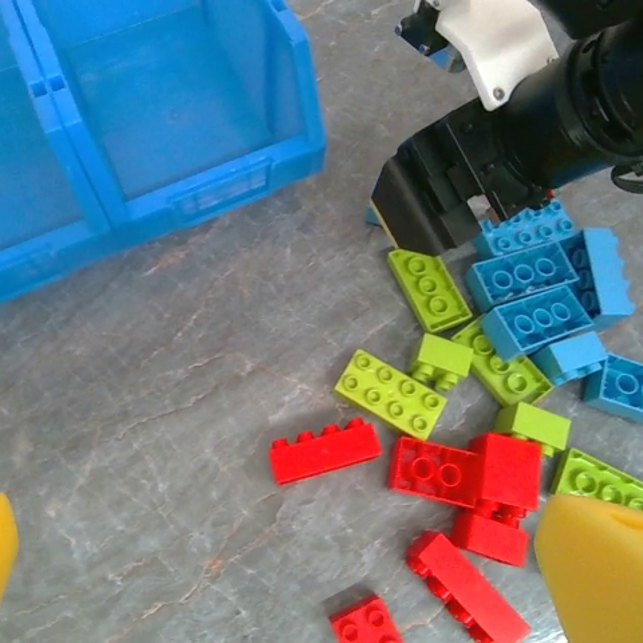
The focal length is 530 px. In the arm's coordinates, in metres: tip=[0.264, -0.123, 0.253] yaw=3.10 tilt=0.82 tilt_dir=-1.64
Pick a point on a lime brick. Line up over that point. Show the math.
Lime brick: at (371, 385)
Going straight down, the gripper lands at: (269, 525)
Gap right in the image ≈ 0.065 m
Gap up in the image ≈ 0.083 m
Image right, in the arm's axes = (cos(yaw), sin(yaw)) = (cos(3.10), sin(3.10)) = (-0.999, 0.042)
Image up, in the arm's axes = (-sin(yaw), cos(yaw)) = (-0.042, -0.999)
Move = gap right × image right + gap up × image up = 0.065 × (-0.999, 0.042) + 0.083 × (-0.042, -0.999) = (-0.068, -0.080) m
Target = tip + move = (0.264, -0.123) + (-0.068, -0.080) = (0.196, -0.203) m
Distance to move = √((-0.068)² + (-0.080)²) = 0.105 m
Lined up to begin with (within 0.02 m)? 0.105 ≥ 0.02, so no
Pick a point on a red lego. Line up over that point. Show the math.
Red lego: at (347, 448)
Going straight down, the gripper lands at: (269, 525)
Gap right in the image ≈ 0.045 m
Gap up in the image ≈ 0.042 m
Image right, in the arm's axes = (cos(yaw), sin(yaw)) = (cos(3.10), sin(3.10)) = (-0.999, 0.042)
Image up, in the arm's axes = (-sin(yaw), cos(yaw)) = (-0.042, -0.999)
Move = gap right × image right + gap up × image up = 0.045 × (-0.999, 0.042) + 0.042 × (-0.042, -0.999) = (-0.047, -0.040) m
Target = tip + move = (0.264, -0.123) + (-0.047, -0.040) = (0.217, -0.163) m
Distance to move = √((-0.047)² + (-0.040)²) = 0.062 m
Lined up to begin with (within 0.02 m)? 0.062 ≥ 0.02, so no
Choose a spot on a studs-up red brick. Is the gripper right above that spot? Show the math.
Studs-up red brick: at (365, 622)
Going straight down, the gripper lands at: (269, 525)
Gap right in the image ≈ 0.052 m
Gap up in the image ≈ -0.051 m
Image right, in the arm's axes = (cos(yaw), sin(yaw)) = (cos(3.10), sin(3.10)) = (-0.999, 0.042)
Image up, in the arm's axes = (-sin(yaw), cos(yaw)) = (-0.042, -0.999)
Move = gap right × image right + gap up × image up = 0.052 × (-0.999, 0.042) + (-0.051) × (-0.042, -0.999) = (-0.050, 0.053) m
Target = tip + move = (0.264, -0.123) + (-0.050, 0.053) = (0.214, -0.070) m
Distance to move = √((-0.050)² + 0.053²) = 0.073 m
Lined up (within 0.02 m)? 0.073 ≥ 0.02, so no
